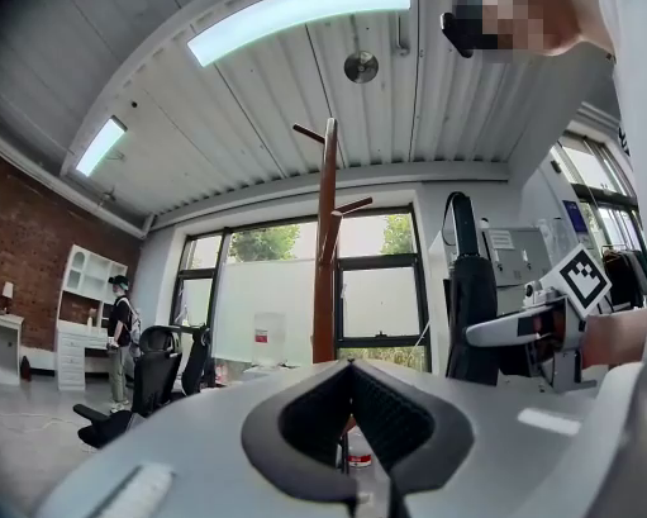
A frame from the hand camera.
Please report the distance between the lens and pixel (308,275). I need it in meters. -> 2.25
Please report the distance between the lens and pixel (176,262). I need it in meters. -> 2.91
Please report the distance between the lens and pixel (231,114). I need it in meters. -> 1.49
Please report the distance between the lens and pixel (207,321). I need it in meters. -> 2.42
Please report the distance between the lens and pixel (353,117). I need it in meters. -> 1.52
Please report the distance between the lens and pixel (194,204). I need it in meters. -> 2.76
